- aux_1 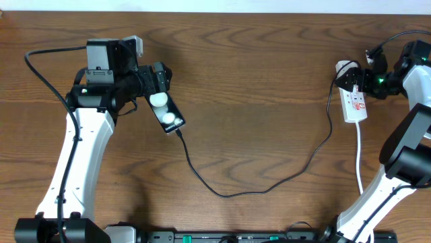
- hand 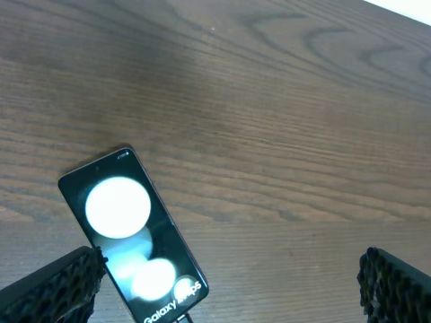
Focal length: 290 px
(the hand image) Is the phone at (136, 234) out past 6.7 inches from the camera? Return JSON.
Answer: {"estimate": true}
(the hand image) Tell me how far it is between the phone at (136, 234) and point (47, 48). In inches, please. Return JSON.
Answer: {"estimate_in": 7.6}
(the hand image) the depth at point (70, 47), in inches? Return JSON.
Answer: {"estimate_in": 11.4}
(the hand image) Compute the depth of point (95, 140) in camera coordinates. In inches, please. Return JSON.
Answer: {"estimate_in": 11.1}
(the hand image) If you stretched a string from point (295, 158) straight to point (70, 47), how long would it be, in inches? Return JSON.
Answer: {"estimate_in": 10.6}
